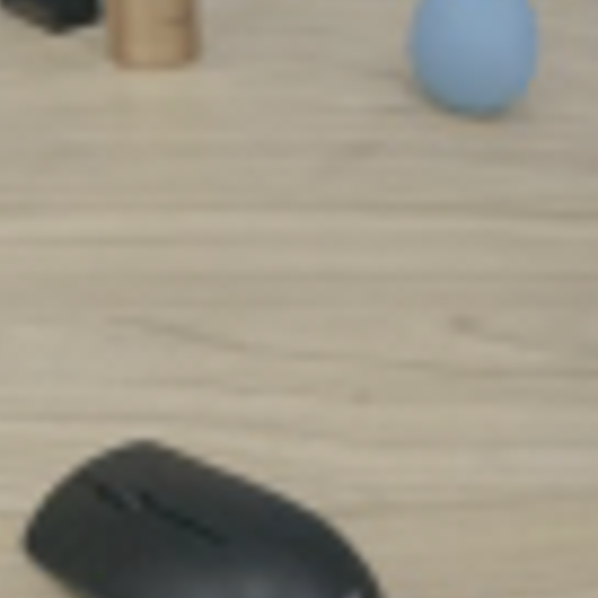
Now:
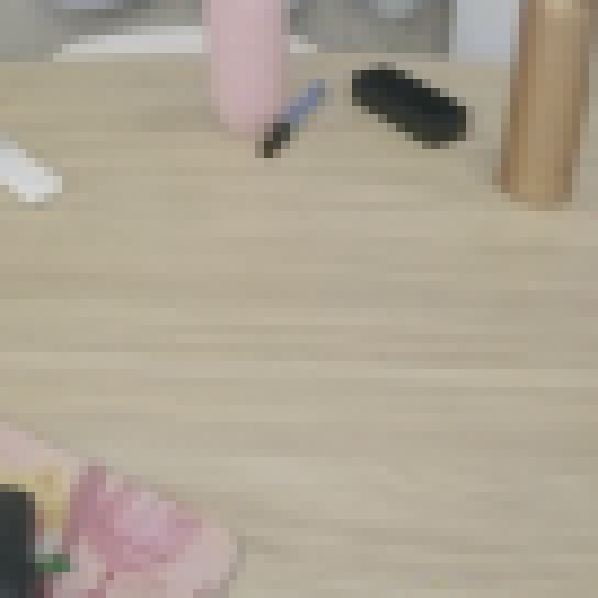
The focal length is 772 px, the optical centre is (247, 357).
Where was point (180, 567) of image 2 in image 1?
out of view
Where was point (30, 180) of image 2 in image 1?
out of view
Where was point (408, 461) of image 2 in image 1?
out of view
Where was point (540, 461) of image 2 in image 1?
[9, 311]
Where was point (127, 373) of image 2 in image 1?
out of view
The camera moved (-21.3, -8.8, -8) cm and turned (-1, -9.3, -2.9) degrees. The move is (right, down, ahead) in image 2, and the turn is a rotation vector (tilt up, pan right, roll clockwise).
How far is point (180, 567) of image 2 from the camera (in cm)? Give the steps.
Match in image 1: out of view, so can't triangulate
Depth ≈ 36.7 cm
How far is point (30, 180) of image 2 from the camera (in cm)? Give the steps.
Match in image 1: out of view, so can't triangulate
Depth ≈ 63.2 cm
